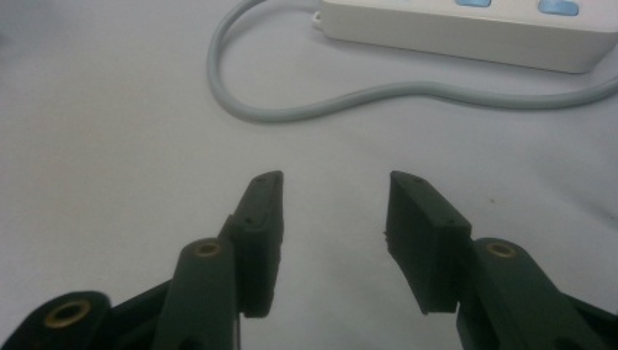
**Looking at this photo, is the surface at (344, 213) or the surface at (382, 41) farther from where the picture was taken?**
The surface at (382, 41)

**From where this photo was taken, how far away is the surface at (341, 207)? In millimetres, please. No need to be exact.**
158mm

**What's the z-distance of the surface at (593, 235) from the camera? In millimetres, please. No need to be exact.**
137mm

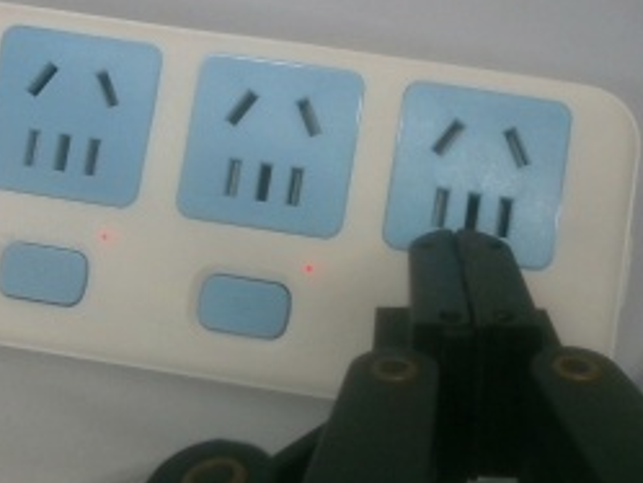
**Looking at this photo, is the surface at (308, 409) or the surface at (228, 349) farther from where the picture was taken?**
The surface at (308, 409)

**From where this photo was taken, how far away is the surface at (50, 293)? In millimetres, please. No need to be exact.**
122mm

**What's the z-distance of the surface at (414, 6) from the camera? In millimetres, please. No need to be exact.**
141mm

